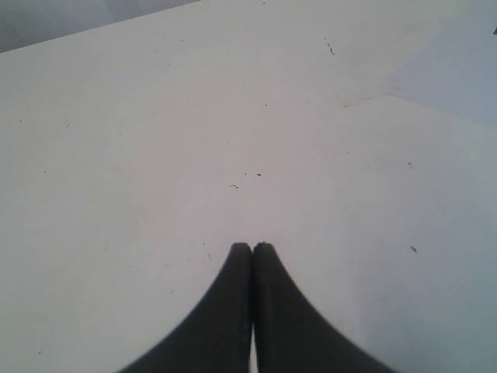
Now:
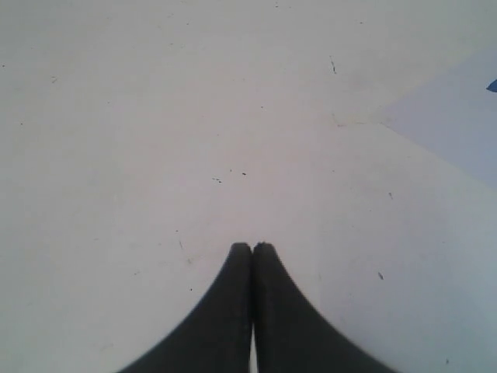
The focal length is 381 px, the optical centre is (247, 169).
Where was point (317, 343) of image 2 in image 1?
on the gripper
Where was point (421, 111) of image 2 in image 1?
[427, 73]
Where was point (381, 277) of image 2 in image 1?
[414, 250]
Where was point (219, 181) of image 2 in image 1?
[235, 187]
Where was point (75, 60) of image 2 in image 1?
[83, 100]
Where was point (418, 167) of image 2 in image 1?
[434, 131]
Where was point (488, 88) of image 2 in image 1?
[494, 32]
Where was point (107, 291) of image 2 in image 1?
[146, 315]
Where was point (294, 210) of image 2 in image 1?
[314, 201]
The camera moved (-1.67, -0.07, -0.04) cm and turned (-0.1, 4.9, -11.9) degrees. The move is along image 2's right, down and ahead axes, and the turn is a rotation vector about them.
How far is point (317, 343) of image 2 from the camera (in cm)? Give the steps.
Match in image 1: it moves with the camera, so can't triangulate
Depth by eye ≈ 6.7 cm
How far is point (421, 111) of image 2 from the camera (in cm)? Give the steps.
Match in image 1: (427, 73)
Lens distortion: small
Without the rotation = (427, 73) rotated by (0.1, -4.9, 11.9) degrees = (404, 110)
Shift in x = 404 - 421 = -17 px
Pixels from centre = 404 - 247 = 157 px
Depth = (focal length × move right - pixels from centre × move ahead) / shift = (381 × (-1.67) - 157 × (-0.04)) / (-17) = (-636.27 - (-6.28)) / (-17) = -629.99 / (-17) = 37.1 cm
